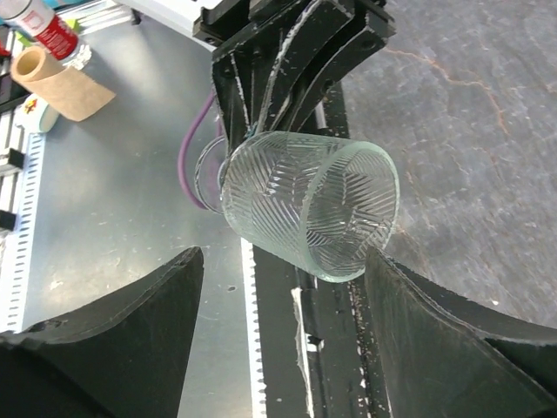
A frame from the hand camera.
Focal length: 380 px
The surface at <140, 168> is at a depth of 56.2 centimeters.
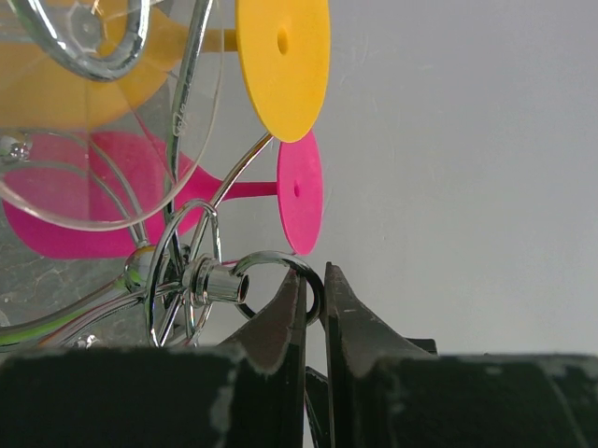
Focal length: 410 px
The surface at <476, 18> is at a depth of 61.4 centimeters.
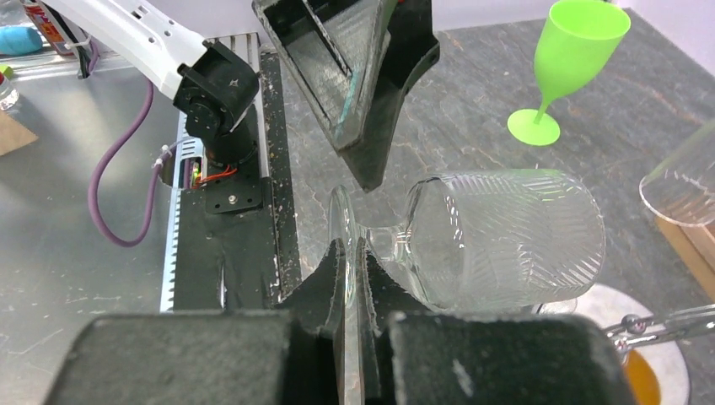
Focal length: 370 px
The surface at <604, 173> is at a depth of 48.3 centimeters.
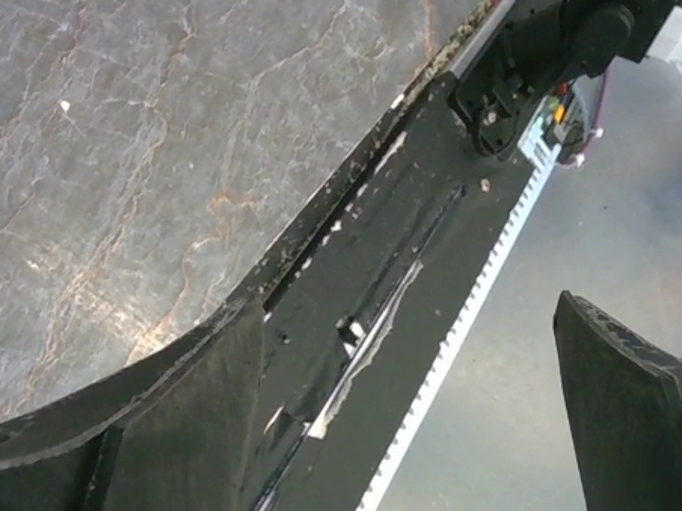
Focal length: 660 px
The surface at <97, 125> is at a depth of 33.9 centimeters.
